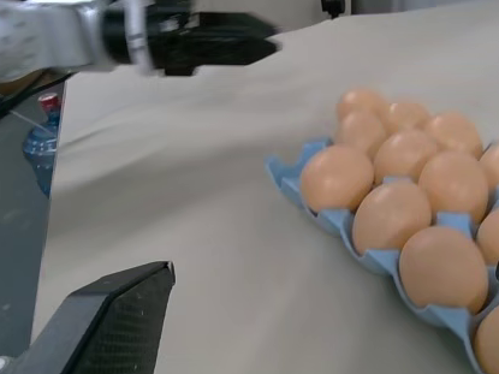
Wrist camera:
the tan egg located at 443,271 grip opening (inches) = 1.7
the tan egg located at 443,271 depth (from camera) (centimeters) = 23.9
